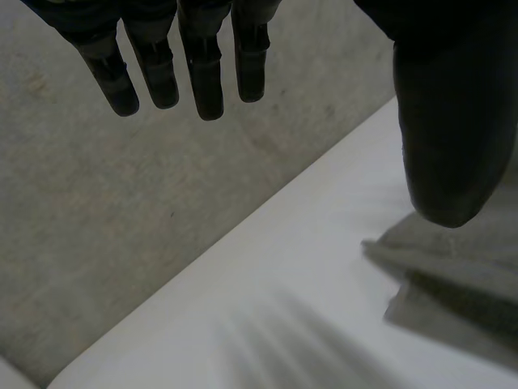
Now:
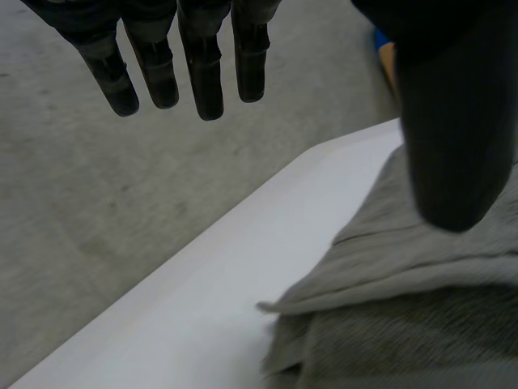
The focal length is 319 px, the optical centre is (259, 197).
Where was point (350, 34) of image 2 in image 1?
out of view
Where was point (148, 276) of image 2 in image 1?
[304, 170]
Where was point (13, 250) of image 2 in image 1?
[208, 141]
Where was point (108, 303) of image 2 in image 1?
[275, 190]
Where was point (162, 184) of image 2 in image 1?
[313, 88]
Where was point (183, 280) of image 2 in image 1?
[348, 167]
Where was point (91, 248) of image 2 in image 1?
[260, 143]
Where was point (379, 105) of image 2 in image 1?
out of view
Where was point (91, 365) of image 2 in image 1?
[289, 223]
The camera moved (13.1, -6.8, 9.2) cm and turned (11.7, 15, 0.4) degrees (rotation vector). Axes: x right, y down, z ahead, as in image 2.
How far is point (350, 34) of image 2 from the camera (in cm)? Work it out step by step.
Match in image 1: out of view, so can't triangulate
Depth by eye: about 114.7 cm
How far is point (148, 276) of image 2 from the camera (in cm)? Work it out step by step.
Match in image 1: (304, 170)
Lens distortion: small
With the camera's turn undone = (304, 170) rotated by (-11.7, -15, -0.4) degrees = (220, 236)
Parallax in x = 220 - 148 = 72 px
Pixels from centre = 220 - 259 = -39 px
Depth = (focal length * move right - pixels from centre * move ahead) / parallax = (319 * 13.1 - (-39) * 9.2) / 72 = (4178.9 - (-358.8)) / 72 = 4537.7 / 72 = 63.0 cm
